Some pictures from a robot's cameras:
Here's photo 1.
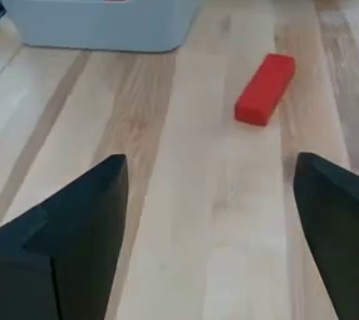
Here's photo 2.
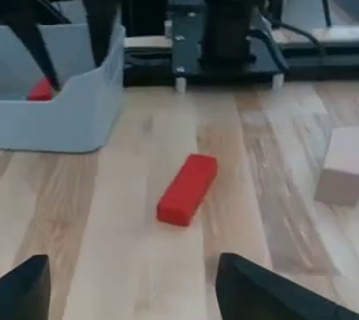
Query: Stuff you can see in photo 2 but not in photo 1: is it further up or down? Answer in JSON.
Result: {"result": "up"}
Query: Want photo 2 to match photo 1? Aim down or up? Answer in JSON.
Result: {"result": "down"}
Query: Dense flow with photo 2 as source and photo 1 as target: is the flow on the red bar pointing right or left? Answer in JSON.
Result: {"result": "right"}
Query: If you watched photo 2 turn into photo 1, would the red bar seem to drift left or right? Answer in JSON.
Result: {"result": "right"}
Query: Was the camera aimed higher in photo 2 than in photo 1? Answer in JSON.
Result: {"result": "yes"}
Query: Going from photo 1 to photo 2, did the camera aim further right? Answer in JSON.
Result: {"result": "yes"}
